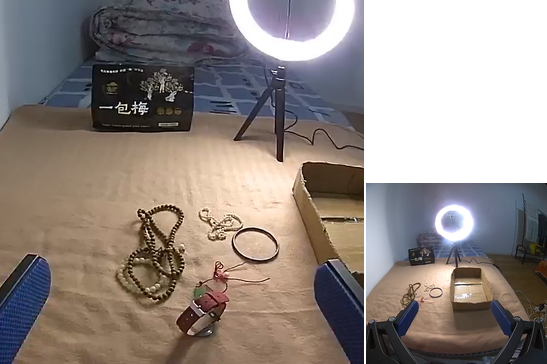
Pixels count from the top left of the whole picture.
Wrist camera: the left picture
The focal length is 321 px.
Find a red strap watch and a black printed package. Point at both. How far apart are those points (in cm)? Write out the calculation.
Red strap watch: at (203, 312), depth ≈ 30.1 cm
Black printed package: at (143, 97), depth ≈ 71.1 cm
Gap in the image plane ≈ 32.5 cm
Depth gap = 71.1 - 30.1 = 41.0 cm
Total distance = √(gap in the image plane² + depth gap²) = √(32.5² + 41.0²) = 52.3 cm
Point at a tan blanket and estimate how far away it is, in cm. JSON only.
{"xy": [83, 361], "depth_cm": 28.6}
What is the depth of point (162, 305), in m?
0.359
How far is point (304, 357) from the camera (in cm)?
29.7
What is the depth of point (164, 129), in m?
0.744
